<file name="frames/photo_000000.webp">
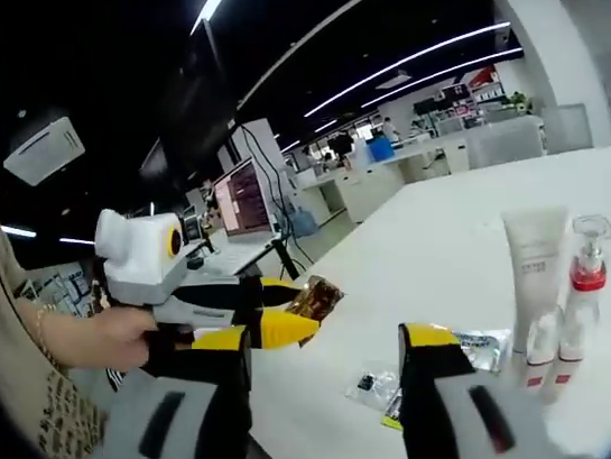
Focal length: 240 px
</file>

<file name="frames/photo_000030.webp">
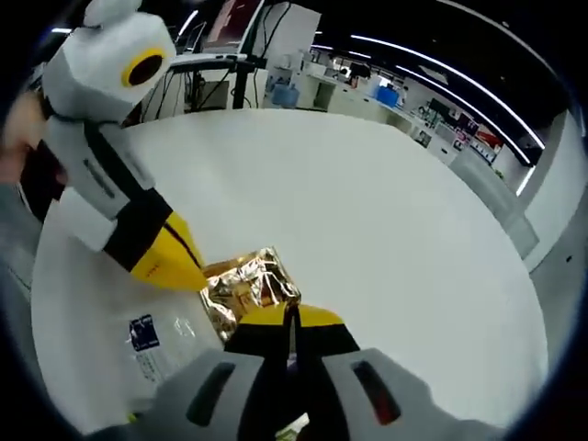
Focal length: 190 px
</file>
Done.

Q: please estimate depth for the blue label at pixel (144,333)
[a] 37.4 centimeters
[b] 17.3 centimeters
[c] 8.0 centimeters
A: c
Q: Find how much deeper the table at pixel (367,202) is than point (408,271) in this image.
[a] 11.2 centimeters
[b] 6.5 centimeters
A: b
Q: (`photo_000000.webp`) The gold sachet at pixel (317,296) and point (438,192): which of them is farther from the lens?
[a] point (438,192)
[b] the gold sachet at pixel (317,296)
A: a
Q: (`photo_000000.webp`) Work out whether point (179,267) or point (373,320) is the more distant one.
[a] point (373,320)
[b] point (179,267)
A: a
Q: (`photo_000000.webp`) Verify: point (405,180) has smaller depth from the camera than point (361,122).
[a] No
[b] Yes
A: b
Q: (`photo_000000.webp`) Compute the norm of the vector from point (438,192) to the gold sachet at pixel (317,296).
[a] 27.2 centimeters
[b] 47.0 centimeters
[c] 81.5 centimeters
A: c
